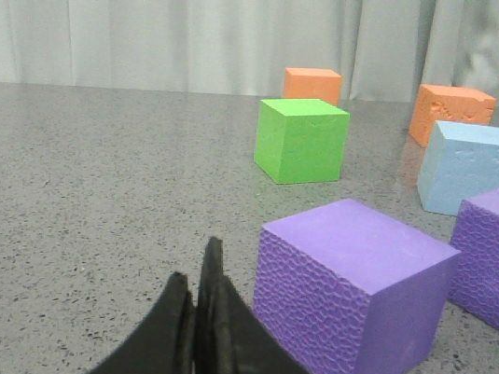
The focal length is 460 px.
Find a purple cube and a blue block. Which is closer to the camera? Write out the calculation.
Purple cube: pixel (353, 293), depth ≈ 16.8 cm
Blue block: pixel (464, 169), depth ≈ 34.7 cm
Depths: 16.8 < 34.7
Closer to the camera: purple cube
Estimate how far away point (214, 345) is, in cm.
8.7
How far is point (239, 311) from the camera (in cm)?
9.7
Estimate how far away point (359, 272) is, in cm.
17.4
